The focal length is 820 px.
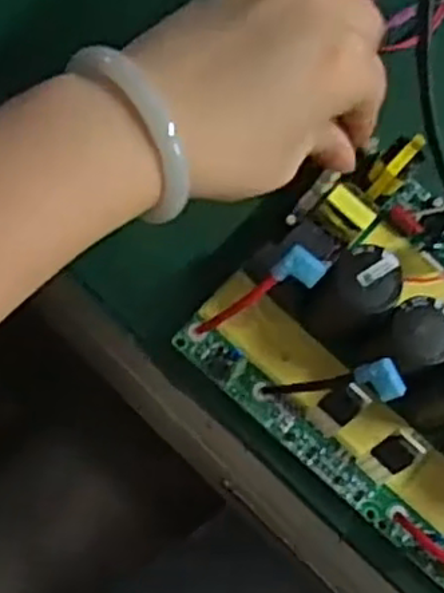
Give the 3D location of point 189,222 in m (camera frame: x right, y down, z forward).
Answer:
(-0.014, -0.031, 0.367)

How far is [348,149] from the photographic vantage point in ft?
1.186

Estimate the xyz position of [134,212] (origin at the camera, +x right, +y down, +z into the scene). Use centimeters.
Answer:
(-3.0, -2.8, 29.1)

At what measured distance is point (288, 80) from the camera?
0.296 meters

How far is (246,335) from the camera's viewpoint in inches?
14.59

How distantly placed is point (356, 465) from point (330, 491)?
1.7 centimetres

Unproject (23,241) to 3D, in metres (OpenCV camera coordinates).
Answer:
(-0.066, -0.017, 0.277)

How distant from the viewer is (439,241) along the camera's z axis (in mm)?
393

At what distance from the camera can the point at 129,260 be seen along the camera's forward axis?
1.198ft

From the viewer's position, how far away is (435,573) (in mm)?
355

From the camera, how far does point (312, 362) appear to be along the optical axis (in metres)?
0.374

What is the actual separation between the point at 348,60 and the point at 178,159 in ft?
0.236

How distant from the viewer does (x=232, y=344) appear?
367mm

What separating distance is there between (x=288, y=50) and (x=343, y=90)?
0.092 ft

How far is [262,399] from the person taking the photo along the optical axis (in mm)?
363
